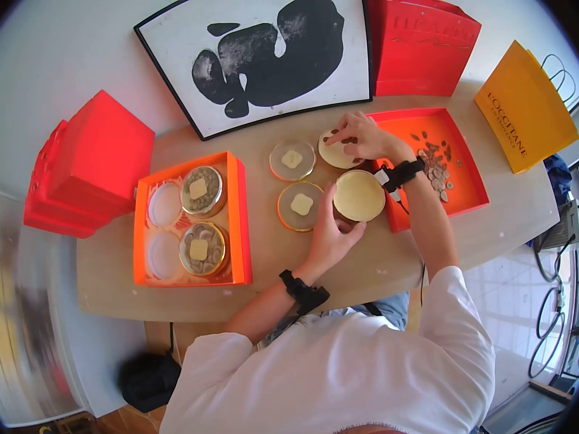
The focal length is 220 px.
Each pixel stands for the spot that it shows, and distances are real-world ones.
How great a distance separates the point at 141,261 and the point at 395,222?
0.595 m

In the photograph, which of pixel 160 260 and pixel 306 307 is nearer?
pixel 306 307

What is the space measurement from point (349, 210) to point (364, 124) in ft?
0.584

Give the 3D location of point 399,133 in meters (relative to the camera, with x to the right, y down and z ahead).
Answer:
(0.291, -0.221, 0.507)

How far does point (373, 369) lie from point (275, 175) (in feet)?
1.441

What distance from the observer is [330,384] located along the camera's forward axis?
0.191 metres

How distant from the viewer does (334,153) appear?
0.479m

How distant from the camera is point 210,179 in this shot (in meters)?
0.459

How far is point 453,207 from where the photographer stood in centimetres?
43.6

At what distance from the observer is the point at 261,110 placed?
0.527 metres

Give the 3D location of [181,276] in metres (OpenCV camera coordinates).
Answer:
(-0.241, 0.133, 0.445)

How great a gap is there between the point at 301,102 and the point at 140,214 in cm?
50.9

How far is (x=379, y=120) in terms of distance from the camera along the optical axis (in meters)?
0.527

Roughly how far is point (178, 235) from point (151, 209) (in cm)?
13.0

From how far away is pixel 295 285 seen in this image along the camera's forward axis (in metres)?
0.396

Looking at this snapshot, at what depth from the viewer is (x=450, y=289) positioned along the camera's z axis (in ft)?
0.890

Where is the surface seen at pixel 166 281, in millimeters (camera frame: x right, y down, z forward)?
(-288, 152, 449)

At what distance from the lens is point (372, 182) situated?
0.441m

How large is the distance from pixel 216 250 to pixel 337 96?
47.6cm
